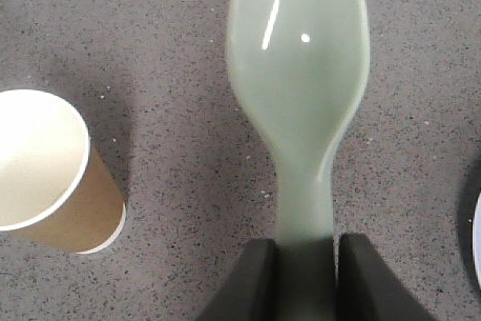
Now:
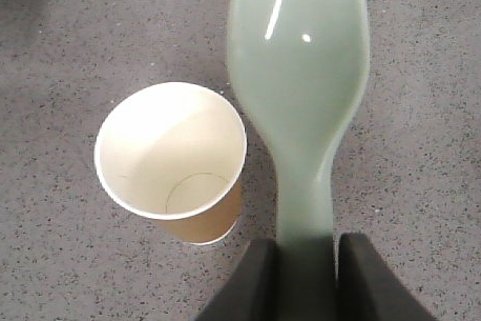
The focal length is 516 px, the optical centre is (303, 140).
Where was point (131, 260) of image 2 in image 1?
[17, 278]
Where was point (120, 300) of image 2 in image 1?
[7, 319]
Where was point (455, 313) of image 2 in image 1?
hidden
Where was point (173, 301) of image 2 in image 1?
[63, 313]
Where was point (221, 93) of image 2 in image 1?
[102, 98]
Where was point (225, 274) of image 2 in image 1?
[115, 279]
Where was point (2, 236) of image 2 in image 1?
out of view
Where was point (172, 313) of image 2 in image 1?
out of view
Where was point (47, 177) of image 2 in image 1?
out of view
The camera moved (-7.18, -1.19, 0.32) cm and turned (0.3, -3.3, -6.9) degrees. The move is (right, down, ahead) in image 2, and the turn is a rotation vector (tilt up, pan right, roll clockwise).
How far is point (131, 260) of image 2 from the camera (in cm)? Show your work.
Match in image 1: (17, 278)
Lens distortion: small
Without the rotation = (17, 278) rotated by (-0.3, 3.3, 6.9) degrees = (40, 244)
Parallax in x = 40 - 131 = -91 px
Pixels from centre = 40 - 303 = -263 px
Depth = (focal length * move right - pixels from centre * move ahead) / parallax = (516 * (-7.18) - (-263) * 0.32) / (-91) = (-3704.88 - (-84.16)) / (-91) = -3620.72 / (-91) = 39.8 cm
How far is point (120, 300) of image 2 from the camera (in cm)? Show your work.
Match in image 1: (7, 319)
Lens distortion: small
Without the rotation = (7, 319) rotated by (-0.3, 3.3, 6.9) degrees = (26, 282)
Parallax in x = 26 - 120 = -94 px
Pixels from centre = 26 - 303 = -277 px
Depth = (focal length * move right - pixels from centre * move ahead) / parallax = (516 * (-7.18) - (-277) * 0.32) / (-94) = (-3704.88 - (-88.64)) / (-94) = -3616.24 / (-94) = 38.5 cm
